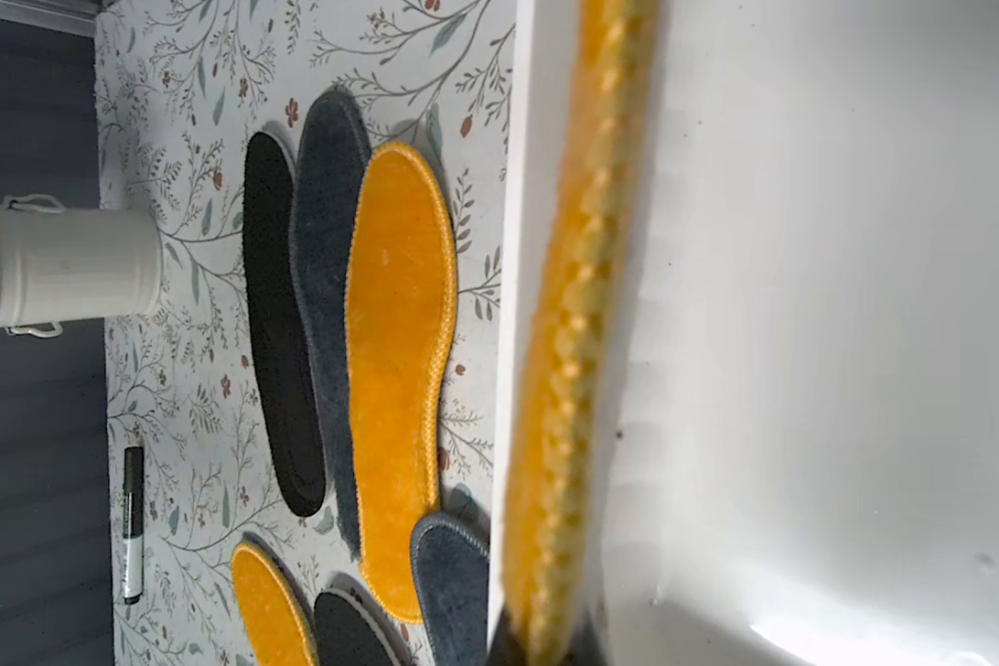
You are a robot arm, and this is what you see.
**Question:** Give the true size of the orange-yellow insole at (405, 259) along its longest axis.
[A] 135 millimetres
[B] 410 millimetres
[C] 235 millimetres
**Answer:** C

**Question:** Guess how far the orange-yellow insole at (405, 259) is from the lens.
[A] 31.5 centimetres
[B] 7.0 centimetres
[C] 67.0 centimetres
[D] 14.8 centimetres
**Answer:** A

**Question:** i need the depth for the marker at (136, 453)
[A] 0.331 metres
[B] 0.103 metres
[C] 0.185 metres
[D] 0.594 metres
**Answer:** D

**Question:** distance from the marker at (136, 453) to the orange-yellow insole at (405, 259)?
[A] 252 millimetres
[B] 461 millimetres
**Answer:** B

